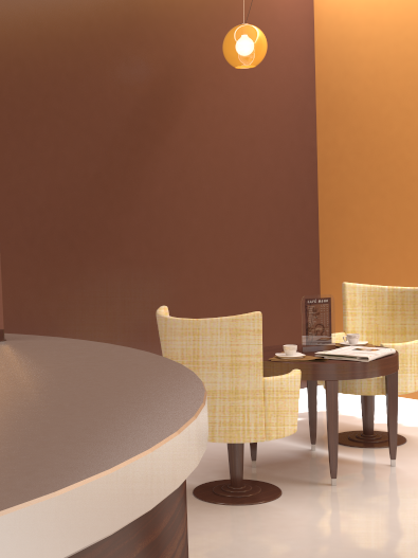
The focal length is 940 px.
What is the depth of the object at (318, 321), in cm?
555.0
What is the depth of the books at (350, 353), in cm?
530.0
